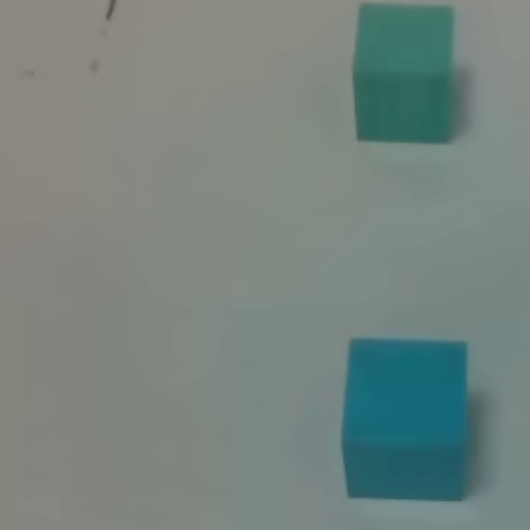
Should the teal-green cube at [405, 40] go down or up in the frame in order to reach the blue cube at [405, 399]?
Down
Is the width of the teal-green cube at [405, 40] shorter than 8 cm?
Yes
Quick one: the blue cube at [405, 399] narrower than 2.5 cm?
No
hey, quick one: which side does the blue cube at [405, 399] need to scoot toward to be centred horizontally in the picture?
Left
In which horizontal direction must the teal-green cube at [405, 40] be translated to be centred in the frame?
Left
